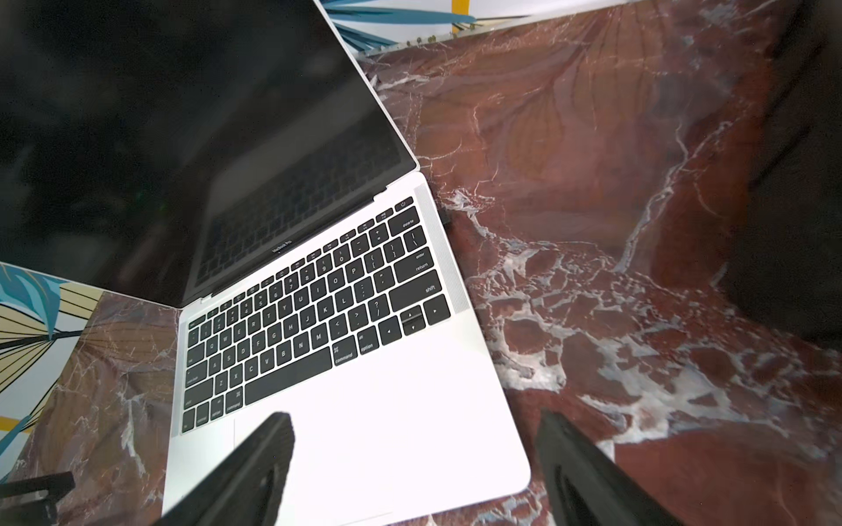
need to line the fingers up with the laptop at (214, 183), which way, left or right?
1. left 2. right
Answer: 1
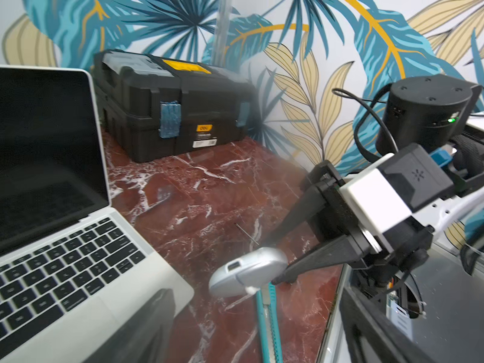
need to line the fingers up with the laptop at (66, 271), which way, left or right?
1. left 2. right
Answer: 1
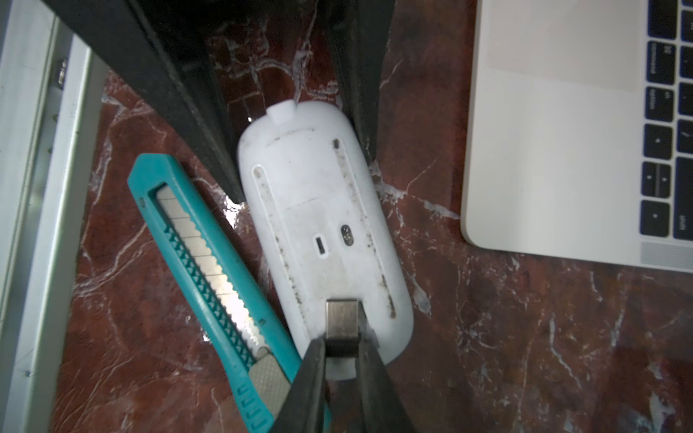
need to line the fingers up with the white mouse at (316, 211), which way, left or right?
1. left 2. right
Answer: 1
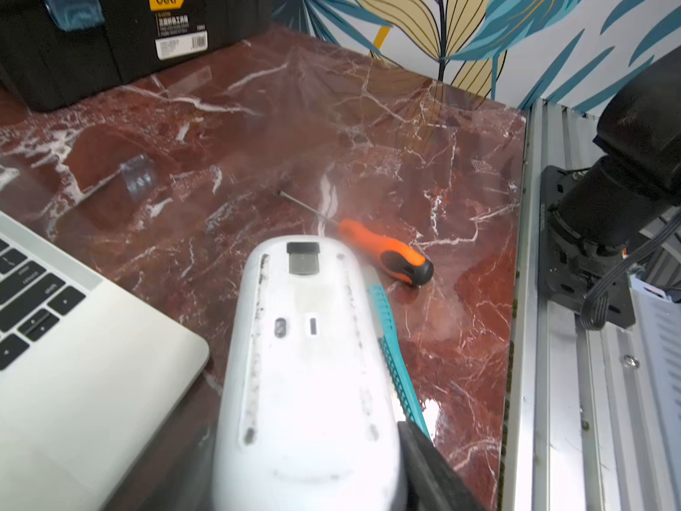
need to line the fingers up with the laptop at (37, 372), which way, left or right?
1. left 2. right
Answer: 1
